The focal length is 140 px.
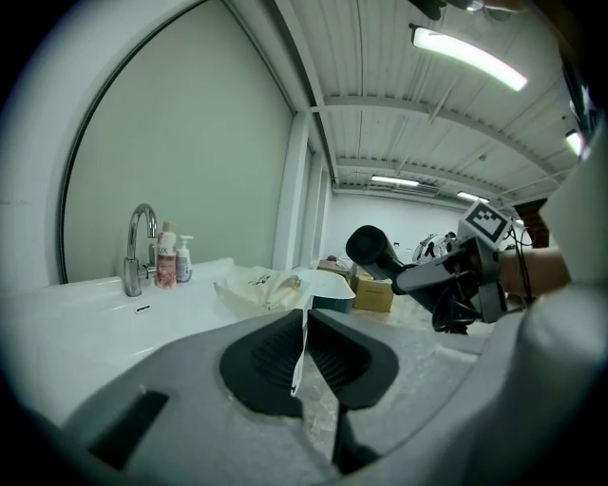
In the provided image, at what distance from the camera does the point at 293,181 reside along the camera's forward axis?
60.73 inches

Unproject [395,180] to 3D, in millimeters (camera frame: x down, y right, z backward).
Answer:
(-1407, 2155, -2892)

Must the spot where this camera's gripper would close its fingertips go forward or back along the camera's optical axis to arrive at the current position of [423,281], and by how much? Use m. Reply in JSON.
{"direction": "forward", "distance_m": 0.036}

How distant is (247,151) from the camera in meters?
0.93

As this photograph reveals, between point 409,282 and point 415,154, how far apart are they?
3.54 m

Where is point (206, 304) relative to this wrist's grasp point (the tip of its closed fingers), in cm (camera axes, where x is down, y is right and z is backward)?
(19.5, -38.6, -36.1)

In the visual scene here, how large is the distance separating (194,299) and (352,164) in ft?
11.79

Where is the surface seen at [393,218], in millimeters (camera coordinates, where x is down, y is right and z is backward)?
(-662, 2717, -3901)

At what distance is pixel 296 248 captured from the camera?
2.36 meters

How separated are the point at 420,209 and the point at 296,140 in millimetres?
4240

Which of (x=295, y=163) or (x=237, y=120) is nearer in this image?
(x=237, y=120)

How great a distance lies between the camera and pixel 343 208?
166.30 inches

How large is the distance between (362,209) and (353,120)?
104.82 inches

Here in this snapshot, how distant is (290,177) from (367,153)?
2.26 metres

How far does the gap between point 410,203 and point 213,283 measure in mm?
5038

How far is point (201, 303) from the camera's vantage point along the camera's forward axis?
0.45m

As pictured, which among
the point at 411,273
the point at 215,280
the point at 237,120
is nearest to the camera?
the point at 411,273

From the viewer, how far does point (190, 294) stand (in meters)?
0.42

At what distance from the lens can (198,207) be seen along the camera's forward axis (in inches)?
25.79

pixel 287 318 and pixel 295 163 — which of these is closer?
pixel 287 318

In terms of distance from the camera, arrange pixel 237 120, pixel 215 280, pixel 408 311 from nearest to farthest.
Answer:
pixel 215 280 → pixel 237 120 → pixel 408 311

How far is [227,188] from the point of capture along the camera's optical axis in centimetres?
83.2

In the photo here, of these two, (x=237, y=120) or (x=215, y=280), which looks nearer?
(x=215, y=280)

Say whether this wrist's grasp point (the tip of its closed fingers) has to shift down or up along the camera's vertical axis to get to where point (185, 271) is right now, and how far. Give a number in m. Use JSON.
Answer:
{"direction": "down", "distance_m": 0.060}

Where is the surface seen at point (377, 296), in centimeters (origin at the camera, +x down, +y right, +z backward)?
(84.4, 111.1, -194.3)

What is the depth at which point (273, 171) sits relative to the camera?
1.34 meters

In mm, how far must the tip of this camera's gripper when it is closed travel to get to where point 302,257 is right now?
2486
